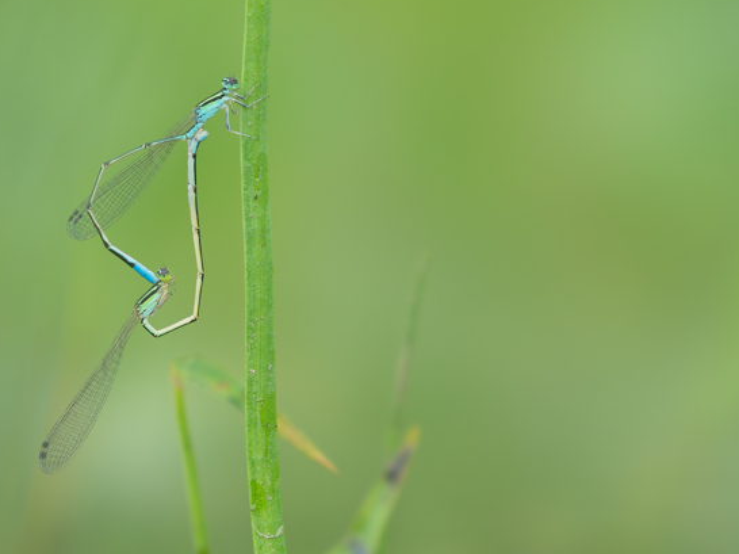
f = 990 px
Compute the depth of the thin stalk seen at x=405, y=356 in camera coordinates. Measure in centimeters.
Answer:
Approximately 10.5 centimeters.
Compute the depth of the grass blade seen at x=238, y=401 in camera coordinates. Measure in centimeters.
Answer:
Approximately 9.5 centimeters.
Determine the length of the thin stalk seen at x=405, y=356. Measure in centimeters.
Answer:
Approximately 2.2 centimeters.
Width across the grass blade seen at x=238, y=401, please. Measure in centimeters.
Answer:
Approximately 0.2 centimeters.
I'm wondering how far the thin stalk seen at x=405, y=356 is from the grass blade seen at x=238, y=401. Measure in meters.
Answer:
Approximately 0.019 meters.
